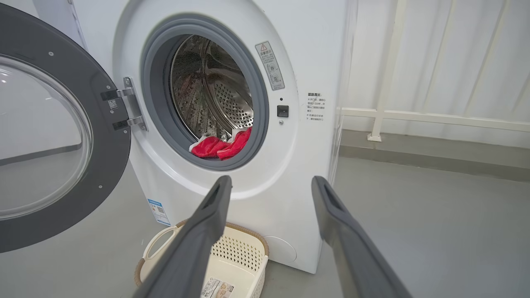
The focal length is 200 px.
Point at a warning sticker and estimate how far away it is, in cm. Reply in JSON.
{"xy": [263, 49], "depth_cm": 33.6}
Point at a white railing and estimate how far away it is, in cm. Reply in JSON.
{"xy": [378, 113], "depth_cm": 103.3}
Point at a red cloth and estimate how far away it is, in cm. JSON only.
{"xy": [210, 148], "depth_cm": 53.5}
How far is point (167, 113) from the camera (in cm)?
53.5
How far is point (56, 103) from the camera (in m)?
0.375
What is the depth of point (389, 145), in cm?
106.4
